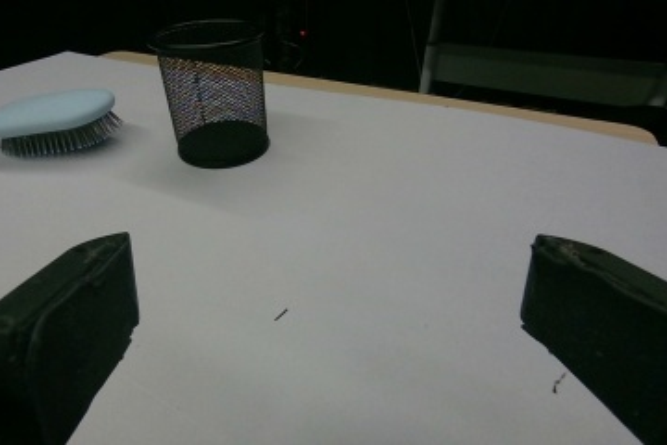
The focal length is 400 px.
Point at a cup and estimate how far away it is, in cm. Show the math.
Pixel: (213, 91)
Endpoints: (167, 97), (263, 90)
Size in the image = √((263 - 167)² + (97 - 90)²) = 96 px
Physical size ≈ 7.6 cm
Depth = focal length × physical size / size in the image = 400 × 7.6 / 96 = 31.7 cm
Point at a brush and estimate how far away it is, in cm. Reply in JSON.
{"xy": [39, 115], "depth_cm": 34.2}
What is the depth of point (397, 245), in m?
0.255
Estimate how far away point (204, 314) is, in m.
0.216
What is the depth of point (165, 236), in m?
0.269
